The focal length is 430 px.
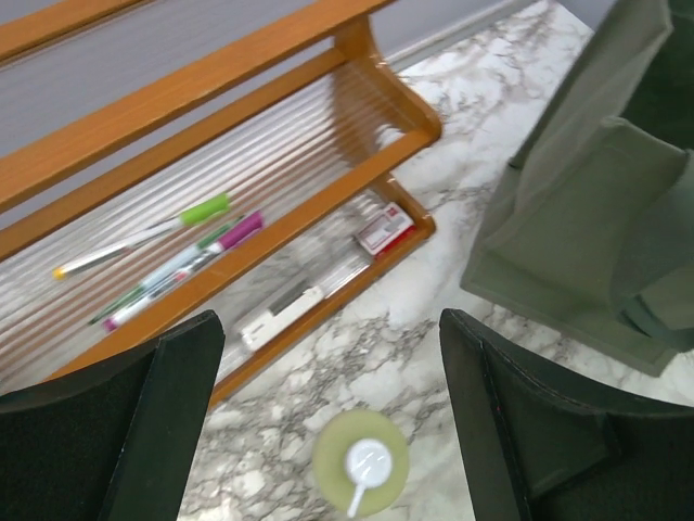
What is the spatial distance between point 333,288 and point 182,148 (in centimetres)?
22.0

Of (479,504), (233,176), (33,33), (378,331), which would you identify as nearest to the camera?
(479,504)

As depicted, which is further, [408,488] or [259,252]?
[408,488]

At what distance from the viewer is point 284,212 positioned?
1.174 ft

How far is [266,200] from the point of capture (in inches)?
14.21

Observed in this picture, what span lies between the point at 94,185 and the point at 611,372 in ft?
1.84

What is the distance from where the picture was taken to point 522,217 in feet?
1.21

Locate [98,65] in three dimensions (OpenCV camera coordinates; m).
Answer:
(-0.147, -0.116, 0.244)

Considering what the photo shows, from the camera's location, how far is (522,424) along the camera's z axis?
3.21 inches

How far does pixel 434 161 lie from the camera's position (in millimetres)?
580

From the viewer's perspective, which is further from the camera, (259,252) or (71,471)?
(259,252)

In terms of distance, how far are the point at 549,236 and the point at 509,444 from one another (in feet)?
1.05

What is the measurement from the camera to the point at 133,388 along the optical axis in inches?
3.45

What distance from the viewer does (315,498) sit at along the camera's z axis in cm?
41.4

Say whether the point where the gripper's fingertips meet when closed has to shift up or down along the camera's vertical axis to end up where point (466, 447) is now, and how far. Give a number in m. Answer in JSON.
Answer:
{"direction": "down", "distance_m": 0.033}

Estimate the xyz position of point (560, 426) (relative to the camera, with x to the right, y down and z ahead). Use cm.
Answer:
(3.3, 2.5, 6.7)

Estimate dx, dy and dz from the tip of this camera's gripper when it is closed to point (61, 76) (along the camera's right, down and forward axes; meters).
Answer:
(-0.157, -0.126, 0.088)

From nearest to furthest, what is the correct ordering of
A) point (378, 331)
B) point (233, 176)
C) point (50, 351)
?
point (50, 351), point (233, 176), point (378, 331)

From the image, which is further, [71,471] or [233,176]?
[233,176]

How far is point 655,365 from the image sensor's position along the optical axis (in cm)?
48.0

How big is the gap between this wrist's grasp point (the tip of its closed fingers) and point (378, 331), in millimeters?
341

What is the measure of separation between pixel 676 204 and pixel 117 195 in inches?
15.70

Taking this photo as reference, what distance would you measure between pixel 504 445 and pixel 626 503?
0.04 metres

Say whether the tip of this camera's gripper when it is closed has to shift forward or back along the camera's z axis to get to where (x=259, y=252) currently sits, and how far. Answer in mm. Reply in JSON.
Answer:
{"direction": "forward", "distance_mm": 188}

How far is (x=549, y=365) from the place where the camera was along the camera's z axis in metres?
0.09

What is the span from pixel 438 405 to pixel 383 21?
1.690 feet

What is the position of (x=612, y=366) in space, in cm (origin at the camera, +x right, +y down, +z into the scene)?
(30.2, 11.6, 48.7)
